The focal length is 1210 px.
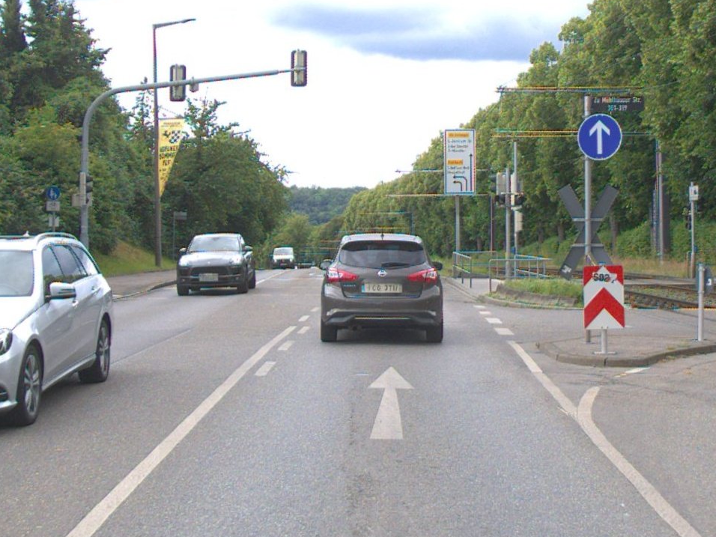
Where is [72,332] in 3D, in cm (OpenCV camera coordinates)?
(-261, 55, 1119)

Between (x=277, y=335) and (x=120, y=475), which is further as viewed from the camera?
(x=277, y=335)

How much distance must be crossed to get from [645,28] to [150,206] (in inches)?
1089

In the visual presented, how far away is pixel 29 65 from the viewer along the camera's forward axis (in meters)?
52.1

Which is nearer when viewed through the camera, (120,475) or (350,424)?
(120,475)

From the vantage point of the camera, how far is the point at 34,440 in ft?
30.3

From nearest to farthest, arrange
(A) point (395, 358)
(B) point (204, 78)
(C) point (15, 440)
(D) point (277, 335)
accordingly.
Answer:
(C) point (15, 440), (A) point (395, 358), (D) point (277, 335), (B) point (204, 78)

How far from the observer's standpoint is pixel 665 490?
24.2ft

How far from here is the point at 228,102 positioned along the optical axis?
7171cm

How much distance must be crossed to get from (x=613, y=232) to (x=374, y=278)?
5197 centimetres

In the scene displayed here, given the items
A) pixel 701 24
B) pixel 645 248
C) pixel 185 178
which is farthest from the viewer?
pixel 185 178

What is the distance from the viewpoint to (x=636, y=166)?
189 ft

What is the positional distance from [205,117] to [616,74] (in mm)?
26098

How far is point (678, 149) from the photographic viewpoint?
161ft

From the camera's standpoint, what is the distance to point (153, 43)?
5660 cm

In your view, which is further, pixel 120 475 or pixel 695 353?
pixel 695 353

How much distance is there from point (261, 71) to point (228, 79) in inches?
36.1

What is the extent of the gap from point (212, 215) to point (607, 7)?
29377mm

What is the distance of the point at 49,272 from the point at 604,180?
188 ft

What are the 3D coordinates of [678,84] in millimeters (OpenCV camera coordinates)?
(12886, -7042, 47908)

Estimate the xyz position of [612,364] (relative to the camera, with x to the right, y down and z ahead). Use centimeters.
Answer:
(299, 107, 1415)

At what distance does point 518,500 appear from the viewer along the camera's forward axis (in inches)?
281

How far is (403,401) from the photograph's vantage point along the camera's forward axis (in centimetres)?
1106
